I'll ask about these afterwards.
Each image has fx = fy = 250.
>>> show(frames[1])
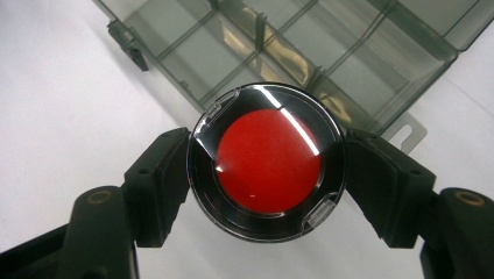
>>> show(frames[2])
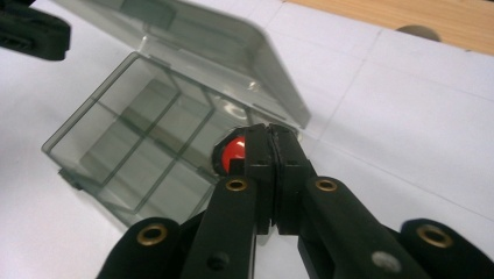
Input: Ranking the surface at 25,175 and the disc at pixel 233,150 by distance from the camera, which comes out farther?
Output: Looking at the surface at 25,175 and the disc at pixel 233,150, the one further back is the surface at 25,175.
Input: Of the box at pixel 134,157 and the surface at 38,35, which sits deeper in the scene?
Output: For the box at pixel 134,157 versus the surface at 38,35, the deeper object is the box at pixel 134,157.
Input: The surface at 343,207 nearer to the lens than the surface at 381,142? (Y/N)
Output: Y.
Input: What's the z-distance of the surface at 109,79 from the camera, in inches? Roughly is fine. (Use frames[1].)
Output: The distance between the lens and the surface at 109,79 is 8 in.
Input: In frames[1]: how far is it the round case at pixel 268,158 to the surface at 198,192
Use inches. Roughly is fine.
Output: The real-world distance between the round case at pixel 268,158 and the surface at 198,192 is approximately 1 in.
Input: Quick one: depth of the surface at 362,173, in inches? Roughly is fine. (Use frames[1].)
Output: The camera is separated from the surface at 362,173 by 3 in.
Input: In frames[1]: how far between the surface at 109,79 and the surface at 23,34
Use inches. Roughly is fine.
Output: The real-world distance between the surface at 109,79 and the surface at 23,34 is approximately 3 in.
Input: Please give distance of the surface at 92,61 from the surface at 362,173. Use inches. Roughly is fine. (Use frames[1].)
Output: The surface at 92,61 and the surface at 362,173 are 8 in apart.
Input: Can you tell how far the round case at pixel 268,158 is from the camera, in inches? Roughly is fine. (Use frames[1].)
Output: Relative to the camera, the round case at pixel 268,158 sits at a depth of 4 in.
